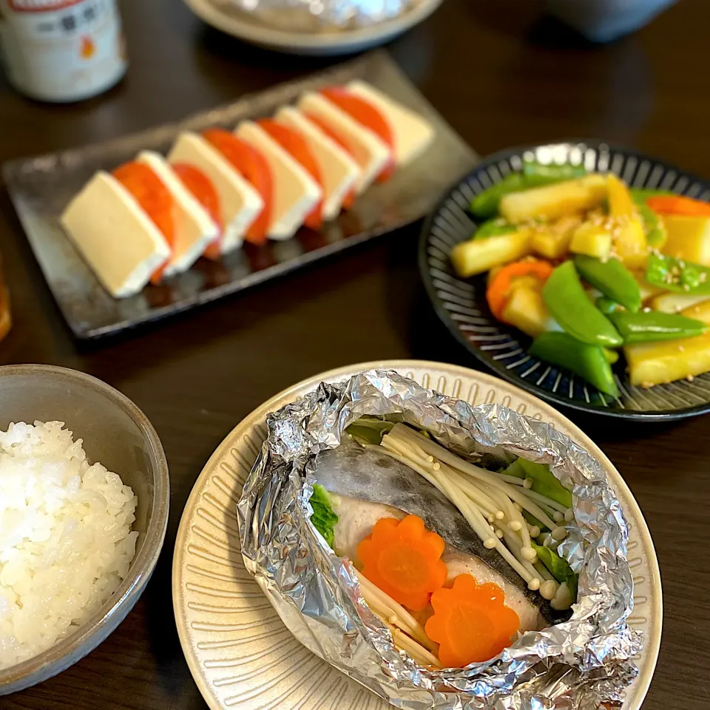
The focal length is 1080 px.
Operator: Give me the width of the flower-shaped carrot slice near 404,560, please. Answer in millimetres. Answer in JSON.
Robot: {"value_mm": 37}
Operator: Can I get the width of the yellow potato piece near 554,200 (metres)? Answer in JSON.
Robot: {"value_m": 0.017}
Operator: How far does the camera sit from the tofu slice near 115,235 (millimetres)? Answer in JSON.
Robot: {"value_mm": 533}
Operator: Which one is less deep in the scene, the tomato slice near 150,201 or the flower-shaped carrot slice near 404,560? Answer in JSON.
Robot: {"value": "flower-shaped carrot slice"}
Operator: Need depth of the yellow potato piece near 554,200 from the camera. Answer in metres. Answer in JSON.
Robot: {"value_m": 0.543}
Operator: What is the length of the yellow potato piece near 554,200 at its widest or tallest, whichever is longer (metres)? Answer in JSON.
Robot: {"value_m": 0.055}
